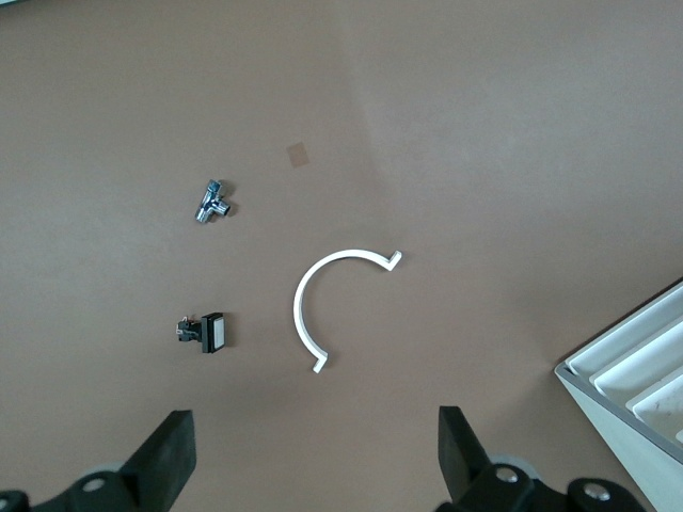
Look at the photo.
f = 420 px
Answer false or true: the metal fitting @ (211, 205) is to the left of the white curved clip. Return JSON.
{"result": "true"}
From the camera's viewpoint, would 'go right of the metal fitting' be a good hint for finding the white curved clip? Return JSON.
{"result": "yes"}
